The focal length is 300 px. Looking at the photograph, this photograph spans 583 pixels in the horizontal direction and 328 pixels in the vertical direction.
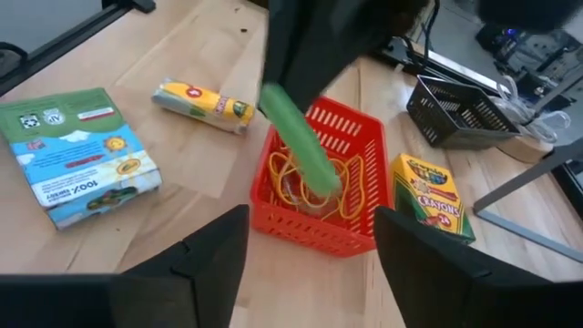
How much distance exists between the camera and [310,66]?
0.112m

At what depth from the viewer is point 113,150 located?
217 mm

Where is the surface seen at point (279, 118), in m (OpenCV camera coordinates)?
(-0.003, -0.016, 0.104)

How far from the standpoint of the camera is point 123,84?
0.977 ft

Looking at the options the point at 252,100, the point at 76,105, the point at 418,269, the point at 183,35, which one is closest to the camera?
the point at 418,269

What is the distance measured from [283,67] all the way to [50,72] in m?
0.278

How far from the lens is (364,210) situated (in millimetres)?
269

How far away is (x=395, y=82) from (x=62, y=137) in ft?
1.626

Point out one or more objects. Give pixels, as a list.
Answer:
- red mesh tray (320, 197)
- thick green rubber band (296, 137)

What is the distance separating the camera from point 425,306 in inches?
2.91

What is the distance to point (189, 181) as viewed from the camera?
0.838ft

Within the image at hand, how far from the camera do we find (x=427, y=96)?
1.414 ft

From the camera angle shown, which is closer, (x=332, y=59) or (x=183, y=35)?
(x=332, y=59)

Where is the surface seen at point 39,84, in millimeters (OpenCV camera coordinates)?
(-222, -73, 263)

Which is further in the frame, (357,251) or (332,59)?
(357,251)

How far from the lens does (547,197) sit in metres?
0.465

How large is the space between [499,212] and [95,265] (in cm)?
45.5

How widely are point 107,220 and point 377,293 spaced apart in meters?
0.222
